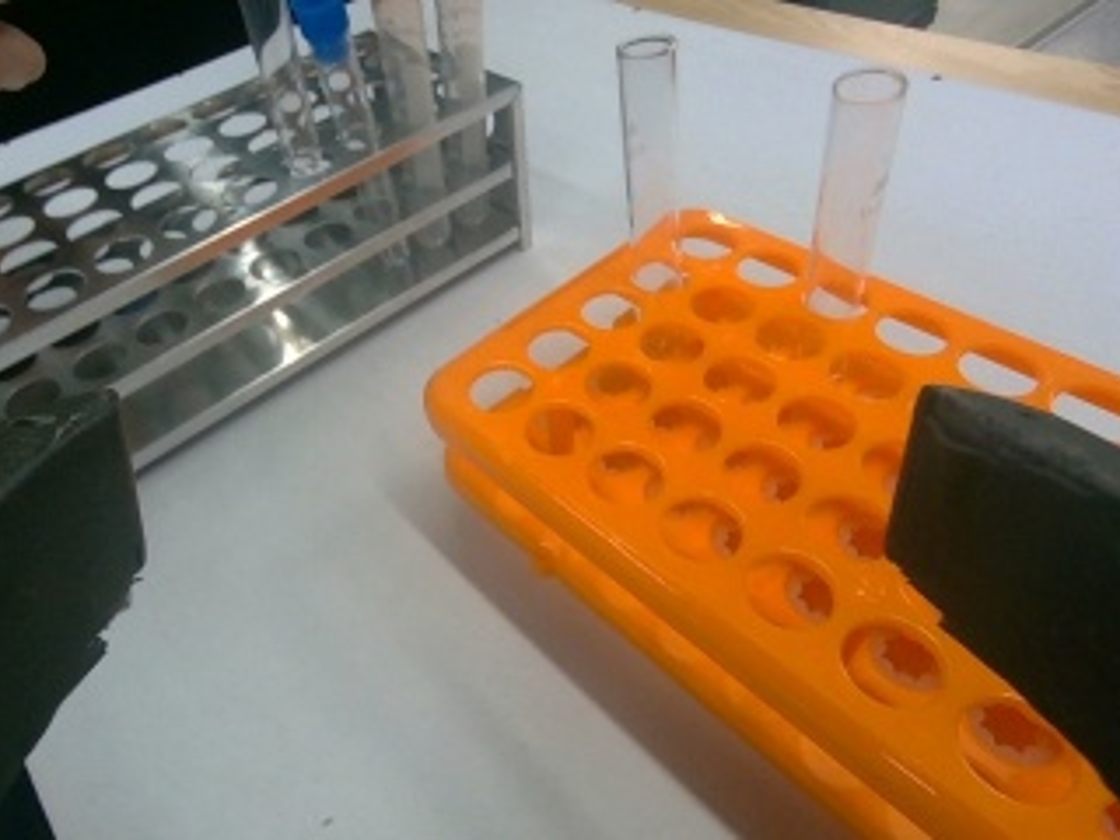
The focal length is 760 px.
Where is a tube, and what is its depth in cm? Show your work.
Pixel: (869, 103)
Opposite edges: (819, 187), (884, 197)
Apparent span = sqrt((884 - 819)**2 + (197 - 187)**2) = 66 px
Physical span ~ 1.5 cm
Depth = focal length * physical span / apparent span = 760 * 1.5 / 66 = 17.3 cm
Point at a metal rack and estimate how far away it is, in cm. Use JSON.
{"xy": [166, 271], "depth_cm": 23.4}
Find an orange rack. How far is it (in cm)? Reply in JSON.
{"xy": [673, 418], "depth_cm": 20.0}
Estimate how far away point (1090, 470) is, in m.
0.07
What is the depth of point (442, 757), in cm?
19.1
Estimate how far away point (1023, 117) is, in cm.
35.8
